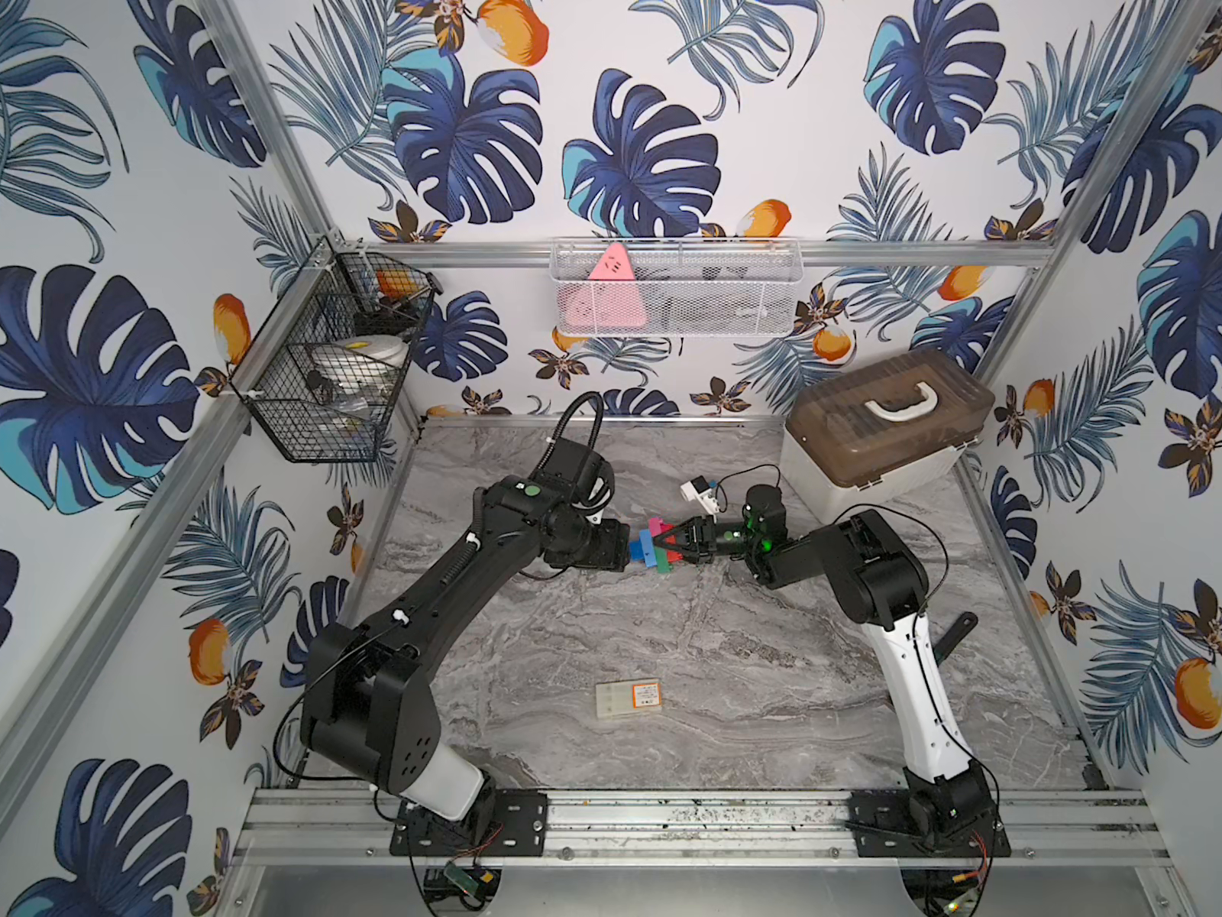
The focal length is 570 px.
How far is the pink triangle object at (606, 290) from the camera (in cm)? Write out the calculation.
True span ≈ 11.5 cm
Opposite edges: (606, 252), (606, 327)
Span in the image = 327 - 252 = 75 px
Distance = focal length * true span / span in the image = 570 * 11.5 / 75 = 87.4 cm
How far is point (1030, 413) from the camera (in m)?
1.039
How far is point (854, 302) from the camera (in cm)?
105.4
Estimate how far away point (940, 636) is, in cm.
93.2
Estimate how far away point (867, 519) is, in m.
0.723
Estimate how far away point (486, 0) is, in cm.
71.0
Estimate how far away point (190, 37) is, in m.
0.682
